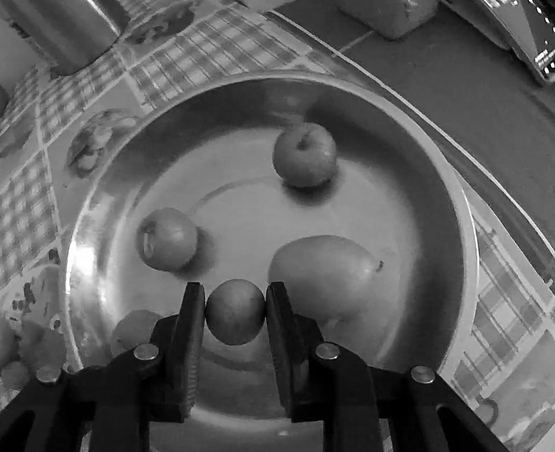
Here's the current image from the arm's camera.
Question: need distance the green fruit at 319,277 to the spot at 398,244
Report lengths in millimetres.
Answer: Best guess: 57 mm.

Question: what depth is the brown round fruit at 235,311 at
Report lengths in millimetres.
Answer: 116 mm from the camera.

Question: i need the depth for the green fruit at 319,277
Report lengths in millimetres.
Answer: Around 132 mm.

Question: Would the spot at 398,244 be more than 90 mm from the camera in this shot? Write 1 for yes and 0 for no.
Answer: 1

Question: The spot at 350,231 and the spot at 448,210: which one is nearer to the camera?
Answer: The spot at 448,210.

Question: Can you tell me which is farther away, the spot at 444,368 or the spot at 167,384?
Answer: My answer is the spot at 444,368.

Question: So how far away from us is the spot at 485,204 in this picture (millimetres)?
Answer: Depth: 160 mm.

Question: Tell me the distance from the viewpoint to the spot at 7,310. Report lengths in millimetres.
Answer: Somewhere near 206 mm.

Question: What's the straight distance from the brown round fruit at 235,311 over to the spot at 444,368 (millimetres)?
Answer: Around 92 mm.

